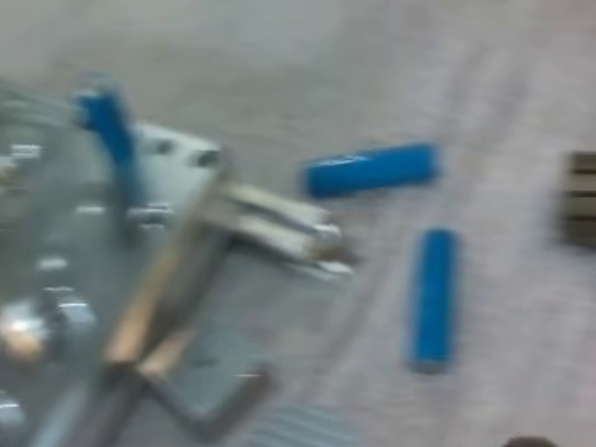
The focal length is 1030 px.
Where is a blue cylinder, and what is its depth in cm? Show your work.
Position in the image: (341, 174)
Edge pixels: (303, 181), (436, 160)
Size in pixels = √((436 - 303)² + (181 - 160)²) = 135 px
Real size ≈ 6.4 cm
Depth = focal length · real size / size in pixels = 1030 · 6.4 / 135 = 48.8 cm
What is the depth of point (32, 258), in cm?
46.3
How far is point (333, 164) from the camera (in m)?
0.50
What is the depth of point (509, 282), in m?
0.46
